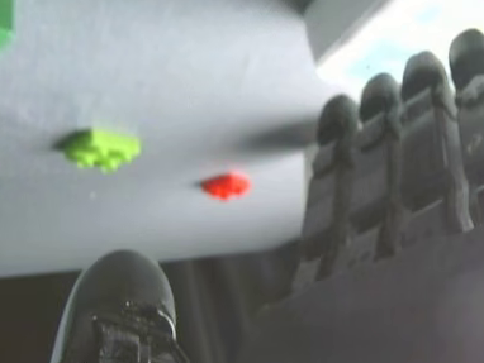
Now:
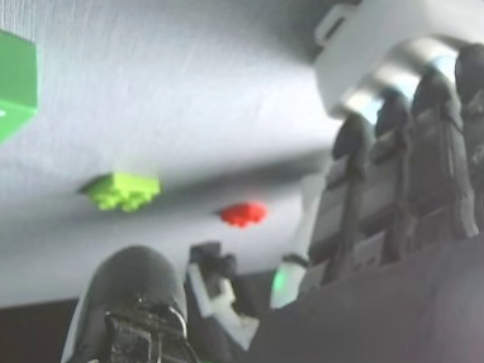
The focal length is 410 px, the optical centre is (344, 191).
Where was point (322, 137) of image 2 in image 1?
[311, 103]
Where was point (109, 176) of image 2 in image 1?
[88, 131]
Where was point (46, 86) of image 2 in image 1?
[22, 19]
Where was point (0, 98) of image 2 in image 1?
out of view
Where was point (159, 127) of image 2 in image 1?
[140, 76]
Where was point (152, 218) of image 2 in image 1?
[132, 182]
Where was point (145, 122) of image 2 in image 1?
[126, 69]
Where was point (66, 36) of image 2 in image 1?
out of view
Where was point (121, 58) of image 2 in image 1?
out of view
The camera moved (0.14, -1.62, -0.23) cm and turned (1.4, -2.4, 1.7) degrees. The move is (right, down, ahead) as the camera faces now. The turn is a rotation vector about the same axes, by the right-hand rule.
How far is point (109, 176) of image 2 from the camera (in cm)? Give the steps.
In image 1: (88, 131)
Lens distortion: small
Corrected for the turn = (88, 131) rotated by (-1.4, 2.4, -1.7) degrees = (111, 150)
Disparity in y = 150 - 176 = -26 px
Pixels from centre = 150 - 191 = -41 px
Depth = (focal length * move down - pixels from centre * move ahead) / disparity = (410 * (-1.62) - (-41) * (-0.23)) / (-26) = (-664.2 - 9.43) / (-26) = -673.63 / (-26) = 25.9 cm
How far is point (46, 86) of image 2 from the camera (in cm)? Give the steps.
In image 1: (22, 19)
Lens distortion: small
Corrected for the turn = (22, 19) rotated by (-1.4, 2.4, -1.7) degrees = (47, 45)
Disparity in y = 45 - 86 = -41 px
Pixels from centre = 45 - 191 = -146 px
Depth = (focal length * move down - pixels from centre * move ahead) / disparity = (410 * (-1.62) - (-146) * (-0.23)) / (-41) = (-664.2 - 33.58) / (-41) = -697.78 / (-41) = 17.0 cm
